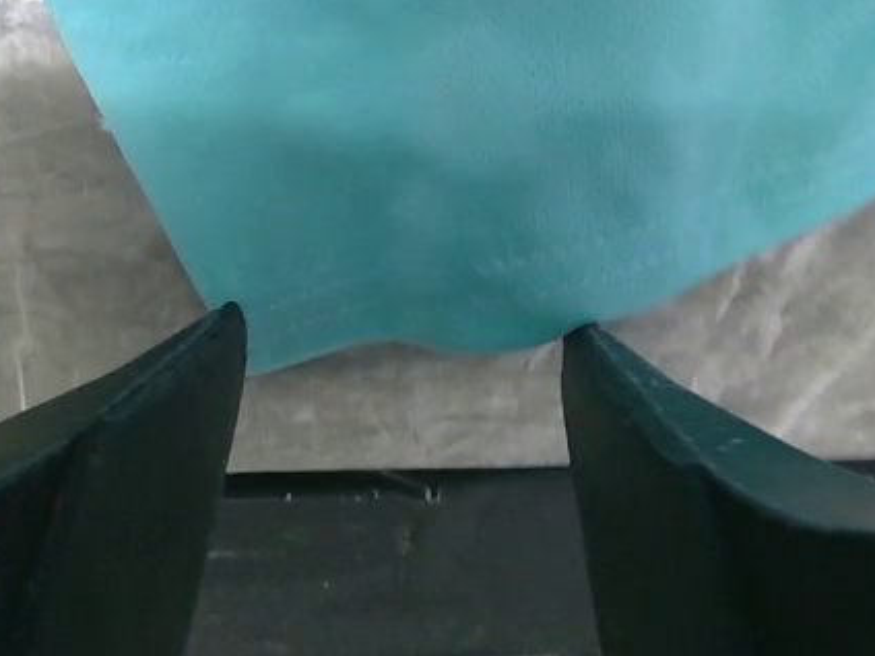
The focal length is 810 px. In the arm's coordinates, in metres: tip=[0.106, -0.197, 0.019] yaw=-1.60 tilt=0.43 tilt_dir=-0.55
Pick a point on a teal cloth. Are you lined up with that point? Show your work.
Teal cloth: at (473, 38)
Spot straight below the gripper: (393, 305)
Gap right in the picture ≈ 0.014 m
Gap up in the picture ≈ 0.052 m
Picture right, in the arm's axes = (cos(yaw), sin(yaw)) = (cos(-1.60), sin(-1.60)) = (-0.029, -1.000)
Picture up, in the arm's axes = (-sin(yaw), cos(yaw)) = (1.000, -0.029)
Move = gap right × picture right + gap up × picture up = 0.014 × (-0.029, -1.000) + 0.052 × (1.000, -0.029) = (0.052, -0.016) m
Target = tip + move = (0.106, -0.197) + (0.052, -0.016) = (0.158, -0.213) m
Length of the move = √(0.052² + (-0.016)²) = 0.054 m
Lined up (within 0.02 m)? 0.054 ≥ 0.02, so no
